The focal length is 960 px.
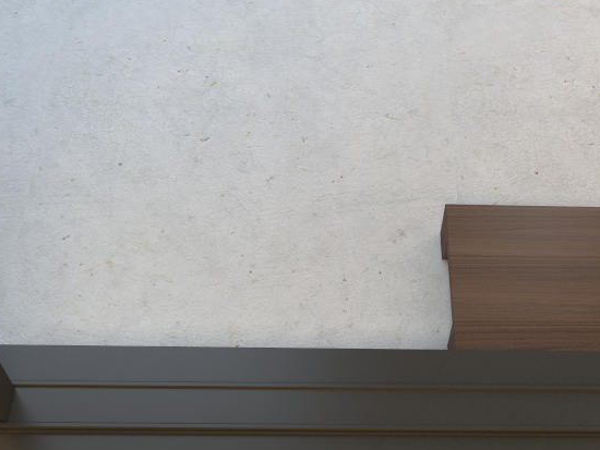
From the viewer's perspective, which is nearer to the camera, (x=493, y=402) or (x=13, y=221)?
(x=493, y=402)

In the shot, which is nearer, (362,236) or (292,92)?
(362,236)

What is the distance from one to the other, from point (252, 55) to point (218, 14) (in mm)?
163

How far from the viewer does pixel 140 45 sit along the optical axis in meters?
2.38

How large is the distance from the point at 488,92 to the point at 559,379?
0.85 m

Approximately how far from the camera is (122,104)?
2.26 m

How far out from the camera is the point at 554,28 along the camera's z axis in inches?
94.8

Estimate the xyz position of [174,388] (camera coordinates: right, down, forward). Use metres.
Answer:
(-0.21, 0.28, 1.65)

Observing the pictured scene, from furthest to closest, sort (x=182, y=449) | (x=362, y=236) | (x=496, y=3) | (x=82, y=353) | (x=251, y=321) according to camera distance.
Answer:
(x=496, y=3) > (x=362, y=236) > (x=251, y=321) > (x=82, y=353) > (x=182, y=449)

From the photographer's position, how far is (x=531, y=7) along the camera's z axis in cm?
246

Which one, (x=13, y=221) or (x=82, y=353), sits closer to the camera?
(x=82, y=353)

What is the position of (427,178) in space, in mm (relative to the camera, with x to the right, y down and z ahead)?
(280, -103, 2120)

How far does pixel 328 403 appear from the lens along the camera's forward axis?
1626mm

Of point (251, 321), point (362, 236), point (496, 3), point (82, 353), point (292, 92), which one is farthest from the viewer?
point (496, 3)

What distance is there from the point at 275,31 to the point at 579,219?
2.99ft

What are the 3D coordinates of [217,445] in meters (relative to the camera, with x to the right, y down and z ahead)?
(-0.14, 0.37, 1.60)

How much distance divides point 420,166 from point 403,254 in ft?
0.81

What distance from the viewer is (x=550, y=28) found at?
2.41 metres

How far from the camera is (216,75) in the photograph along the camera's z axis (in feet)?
7.59

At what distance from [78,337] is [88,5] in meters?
0.95

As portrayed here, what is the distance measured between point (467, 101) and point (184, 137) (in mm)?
656

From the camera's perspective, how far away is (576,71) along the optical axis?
232 cm

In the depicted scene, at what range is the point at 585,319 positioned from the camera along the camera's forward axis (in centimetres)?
177
